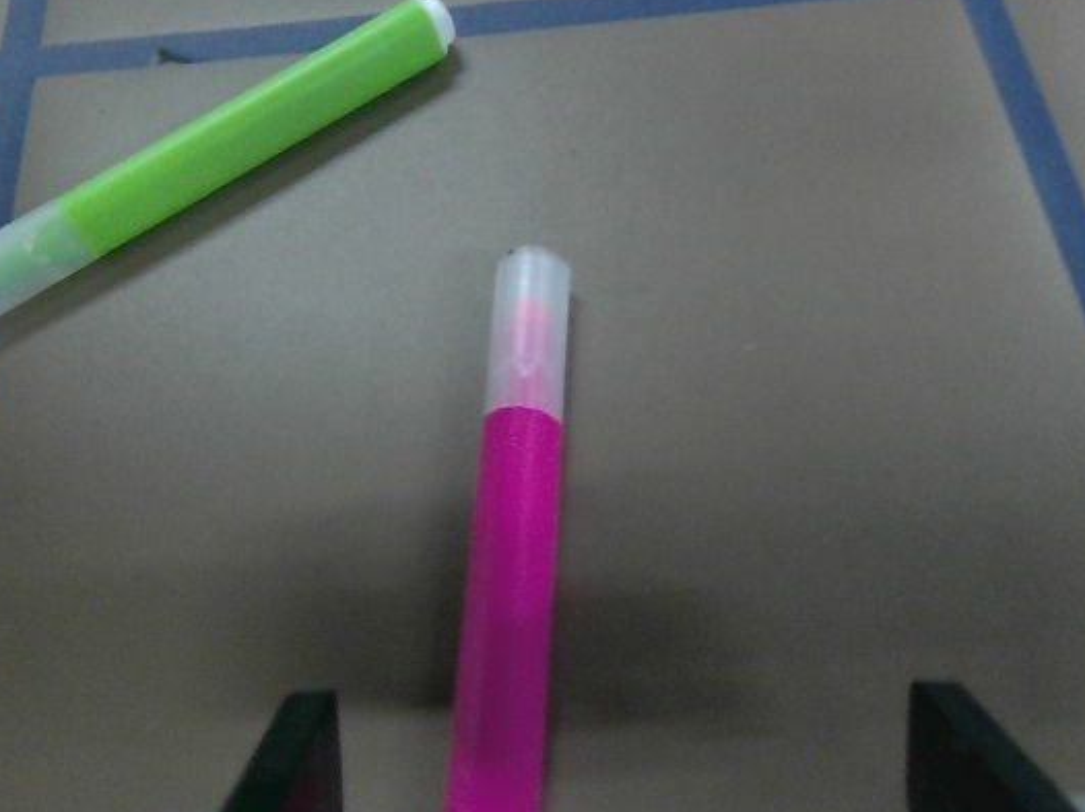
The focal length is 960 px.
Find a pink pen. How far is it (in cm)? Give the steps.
Position in the image: (498, 732)
Edges: (471, 552), (555, 559)
Size in the image = sqrt((555 - 471)^2 + (559 - 552)^2) = 84 px
True size ≈ 1.5 cm
Depth = focal length * true size / size in the image = 960 * 1.5 / 84 = 17.1 cm
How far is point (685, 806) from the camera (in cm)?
16.3
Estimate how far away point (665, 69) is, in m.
0.231
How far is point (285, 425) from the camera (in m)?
0.196
